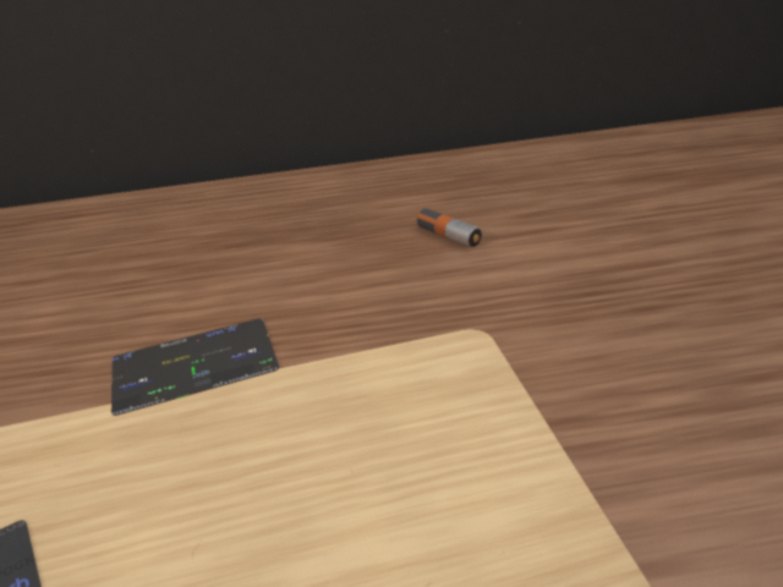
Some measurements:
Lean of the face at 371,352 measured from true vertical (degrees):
88
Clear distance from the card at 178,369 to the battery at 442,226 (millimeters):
140
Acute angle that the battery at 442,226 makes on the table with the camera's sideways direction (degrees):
48
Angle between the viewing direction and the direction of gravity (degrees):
58
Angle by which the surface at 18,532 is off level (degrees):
0
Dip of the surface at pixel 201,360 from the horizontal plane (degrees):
0
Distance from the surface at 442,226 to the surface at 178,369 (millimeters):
199
